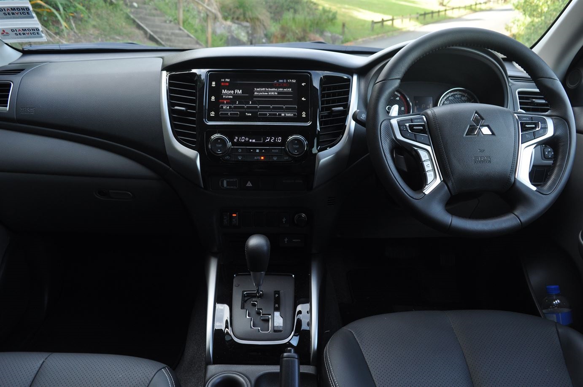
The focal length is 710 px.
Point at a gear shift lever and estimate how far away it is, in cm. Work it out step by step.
Pixel: (257, 259)
Opposite edges: (257, 234), (257, 296)
Span in pixels = 296 - 234 = 62 px
Physical span ≈ 12.4 cm
Distance = focal length · physical span / span in pixels = 710 · 12.4 / 62 = 142.0 cm
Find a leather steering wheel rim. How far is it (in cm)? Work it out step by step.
Pixel: (443, 190)
Opposite edges: (378, 77), (558, 194)
Span in pixels = √((558 - 378)² + (194 - 77)²) = 215 px
Physical span ≈ 38.4 cm
Distance = focal length · physical span / span in pixels = 710 · 38.4 / 215 = 126.8 cm
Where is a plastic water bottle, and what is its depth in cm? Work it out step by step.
Pixel: (557, 306)
Opposite edges: (547, 285), (565, 324)
Span in pixels = √((565 - 547)² + (324 - 285)²) = 43 px
Physical span ≈ 9.6 cm
Distance = focal length · physical span / span in pixels = 710 · 9.6 / 43 = 158.5 cm
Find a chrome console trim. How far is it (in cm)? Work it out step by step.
Pixel: (172, 146)
Opposite edges: (162, 72), (195, 183)
Span in pixels = √((195 - 162)² + (183 - 72)²) = 116 px
Physical span ≈ 23.6 cm
Distance = focal length · physical span / span in pixels = 710 · 23.6 / 116 = 144.4 cm
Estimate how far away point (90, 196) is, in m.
1.569
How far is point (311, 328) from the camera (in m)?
1.488
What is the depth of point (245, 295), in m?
1.523
